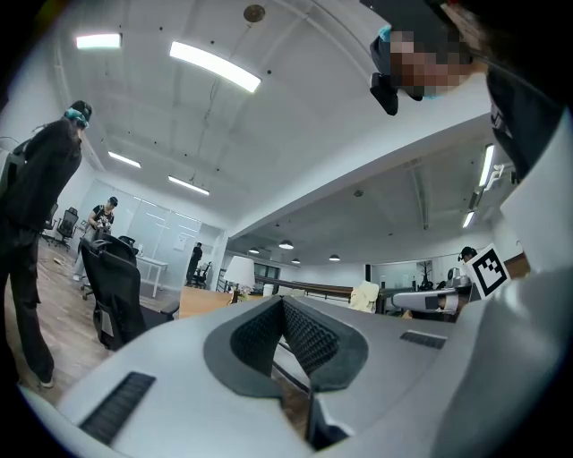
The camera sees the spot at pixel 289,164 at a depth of 2.72 meters.
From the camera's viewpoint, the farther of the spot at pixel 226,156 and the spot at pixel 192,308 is the spot at pixel 226,156.
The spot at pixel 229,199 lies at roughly 4.91 meters from the camera.
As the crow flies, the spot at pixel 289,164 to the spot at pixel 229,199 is 3.13 meters.
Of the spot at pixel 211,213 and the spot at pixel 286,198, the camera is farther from the spot at pixel 211,213.
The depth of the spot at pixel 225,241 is 4.58 meters.
